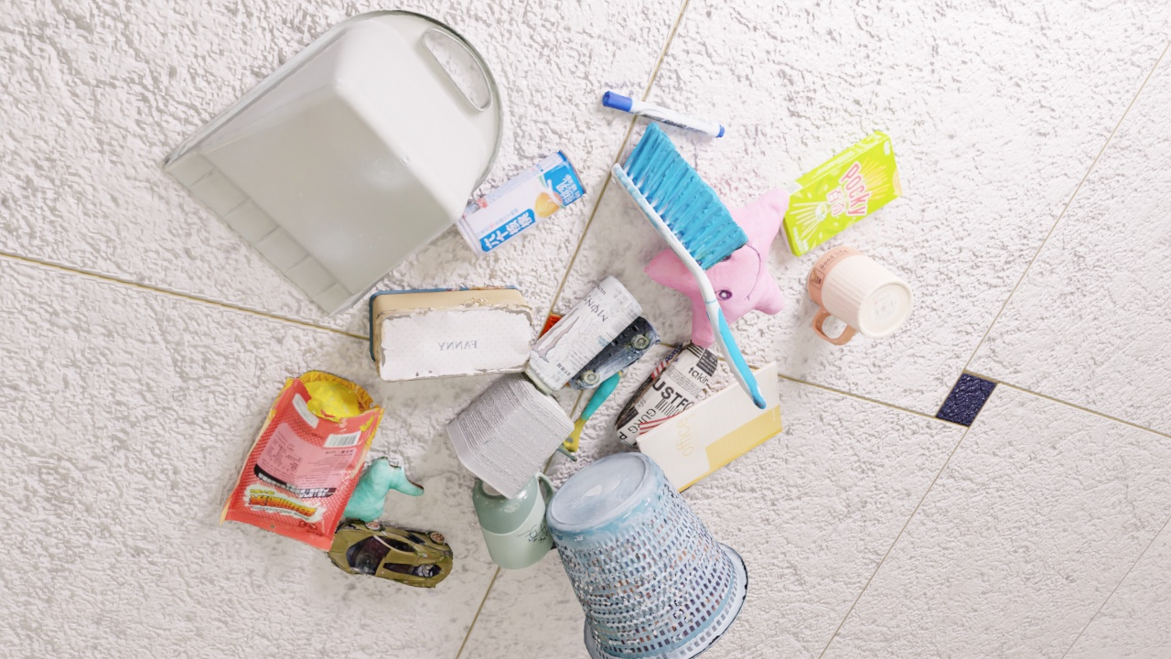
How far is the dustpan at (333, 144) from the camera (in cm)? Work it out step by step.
Edge pixels: (244, 240), (481, 55)
Real size ≈ 28.9 cm
Size in pixels = √((481 − 244)² + (240 − 55)²) = 301 px
Focal length ≈ 840 px
Depth = focal length × real size / size in pixels = 840 × 28.9 / 301 = 80.7 cm
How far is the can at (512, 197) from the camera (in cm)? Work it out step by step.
Edge pixels: (462, 237), (574, 170)
Real size ≈ 13.4 cm
Size in pixels = √((574 − 462)² + (237 − 170)²) = 131 px
Depth = focal length × real size / size in pixels = 840 × 13.4 / 131 = 85.9 cm
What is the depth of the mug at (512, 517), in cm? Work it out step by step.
Edge pixels: (530, 478), (529, 566)
Real size ≈ 10.8 cm
Size in pixels = √((530 − 529)² + (566 − 478)²) = 88 px
Depth = focal length × real size / size in pixels = 840 × 10.8 / 88 = 103.1 cm
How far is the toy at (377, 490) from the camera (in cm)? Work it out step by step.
Edge pixels: (343, 516), (409, 480)
Real size ≈ 8.9 cm
Size in pixels = √((409 − 343)² + (516 − 480)²) = 75 px
Depth = focal length × real size / size in pixels = 840 × 8.9 / 75 = 99.7 cm
